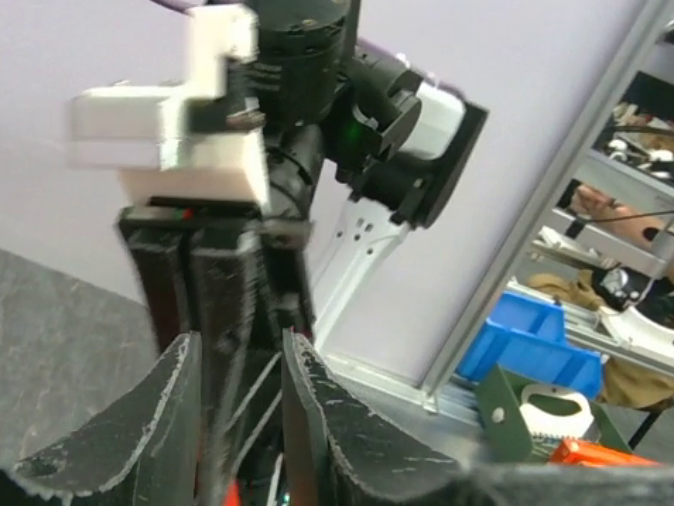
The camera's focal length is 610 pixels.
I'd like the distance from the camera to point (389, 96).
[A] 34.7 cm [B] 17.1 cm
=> A
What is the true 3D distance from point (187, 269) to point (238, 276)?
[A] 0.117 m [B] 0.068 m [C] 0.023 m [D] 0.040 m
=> C
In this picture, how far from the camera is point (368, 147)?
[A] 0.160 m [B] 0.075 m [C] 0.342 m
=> C
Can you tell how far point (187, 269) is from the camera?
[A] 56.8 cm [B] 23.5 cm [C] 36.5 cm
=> B
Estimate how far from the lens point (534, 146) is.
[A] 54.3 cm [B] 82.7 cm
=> B
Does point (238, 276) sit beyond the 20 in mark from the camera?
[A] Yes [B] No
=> B
